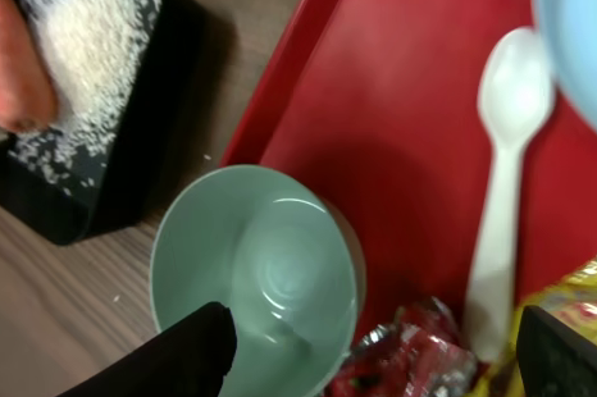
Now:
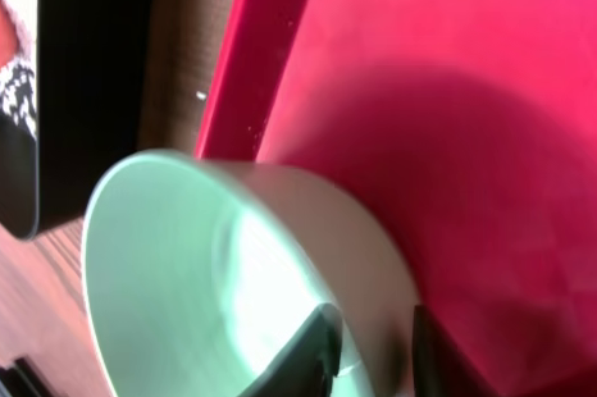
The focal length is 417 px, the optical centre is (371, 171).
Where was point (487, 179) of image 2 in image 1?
[374, 207]
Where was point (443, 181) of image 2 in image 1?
[353, 208]
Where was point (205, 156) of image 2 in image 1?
hidden
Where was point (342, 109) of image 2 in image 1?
[301, 170]
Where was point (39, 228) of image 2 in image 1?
[82, 237]
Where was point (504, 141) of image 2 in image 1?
[382, 188]
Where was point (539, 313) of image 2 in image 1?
[398, 275]
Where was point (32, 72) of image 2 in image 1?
[62, 133]
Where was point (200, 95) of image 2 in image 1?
[206, 156]
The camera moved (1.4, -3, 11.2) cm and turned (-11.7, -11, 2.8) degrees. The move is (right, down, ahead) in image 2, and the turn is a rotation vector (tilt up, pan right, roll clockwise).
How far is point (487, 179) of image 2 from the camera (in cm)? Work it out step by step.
In image 1: (374, 207)
Lens distortion: small
Without the rotation = (374, 207) rotated by (11.7, 11, -2.8) degrees = (455, 119)
Shift in y = 119 - 179 = -60 px
Pixels from centre = 119 - 171 = -52 px
Depth = (focal length * move down - pixels from centre * move ahead) / shift = (417 * (-3) - (-52) * 11.2) / (-60) = (-1251 - (-582.4)) / (-60) = -668.6 / (-60) = 11.1 cm
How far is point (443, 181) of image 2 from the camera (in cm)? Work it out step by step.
In image 1: (353, 208)
Lens distortion: small
Without the rotation = (353, 208) rotated by (11.7, 11, -2.8) degrees = (434, 121)
Shift in y = 121 - 181 = -60 px
Pixels from centre = 121 - 171 = -50 px
Depth = (focal length * move down - pixels from centre * move ahead) / shift = (417 * (-3) - (-50) * 11.2) / (-60) = (-1251 - (-560)) / (-60) = -691 / (-60) = 11.5 cm
